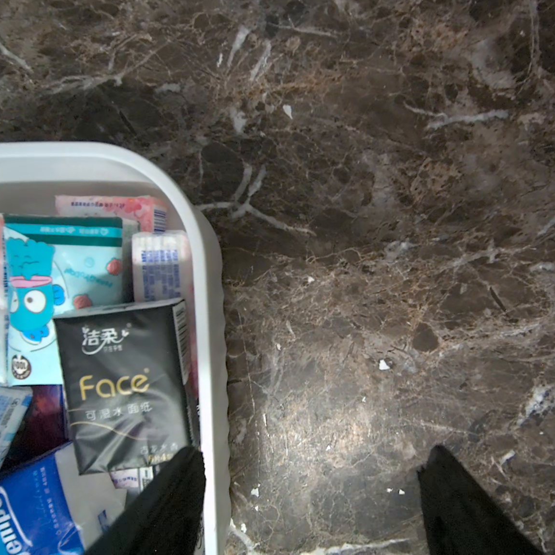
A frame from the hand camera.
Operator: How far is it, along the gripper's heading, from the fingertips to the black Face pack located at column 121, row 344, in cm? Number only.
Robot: 4.1
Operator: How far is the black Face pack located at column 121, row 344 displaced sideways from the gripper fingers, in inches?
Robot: left: 3.0
